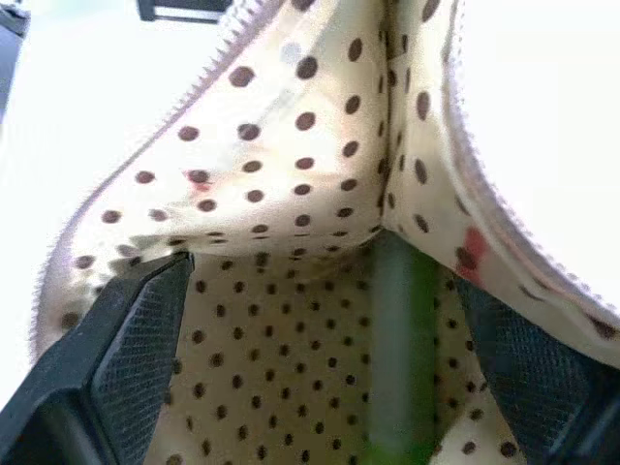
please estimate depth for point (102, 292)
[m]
0.076 meters
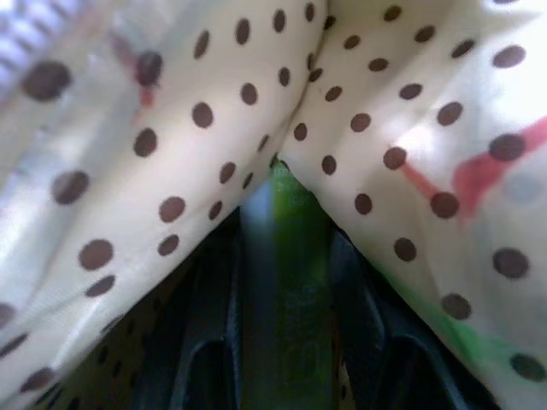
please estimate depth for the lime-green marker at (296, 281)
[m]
0.086 meters
